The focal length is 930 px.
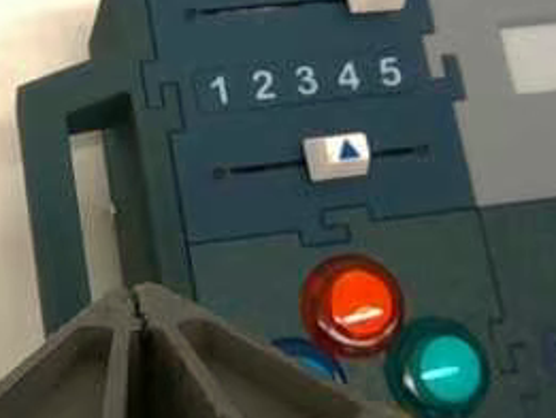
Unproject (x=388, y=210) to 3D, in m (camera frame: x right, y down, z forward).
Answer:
(0.034, 0.000, 0.316)

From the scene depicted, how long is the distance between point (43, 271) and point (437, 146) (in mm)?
138

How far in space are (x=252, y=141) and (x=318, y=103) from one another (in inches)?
1.07

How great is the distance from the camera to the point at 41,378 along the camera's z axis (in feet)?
0.33

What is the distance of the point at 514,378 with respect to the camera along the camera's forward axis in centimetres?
31.7

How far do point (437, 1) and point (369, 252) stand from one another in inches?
3.72

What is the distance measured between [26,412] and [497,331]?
247 millimetres

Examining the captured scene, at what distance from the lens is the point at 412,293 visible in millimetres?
312

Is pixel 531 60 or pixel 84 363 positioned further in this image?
pixel 531 60

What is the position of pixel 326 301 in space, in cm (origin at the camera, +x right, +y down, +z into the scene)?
(1.3, 2.8, 29.6)

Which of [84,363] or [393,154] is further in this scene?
[393,154]

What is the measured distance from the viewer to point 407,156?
322mm

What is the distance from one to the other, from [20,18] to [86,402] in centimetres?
31.2

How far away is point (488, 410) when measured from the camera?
1.024ft

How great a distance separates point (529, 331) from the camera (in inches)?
12.68

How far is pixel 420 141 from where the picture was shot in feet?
1.06

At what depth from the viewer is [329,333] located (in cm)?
29.5

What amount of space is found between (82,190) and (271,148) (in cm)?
8.2

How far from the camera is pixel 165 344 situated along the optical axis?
0.11 metres

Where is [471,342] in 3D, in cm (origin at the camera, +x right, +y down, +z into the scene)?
(5.8, 4.1, 30.8)
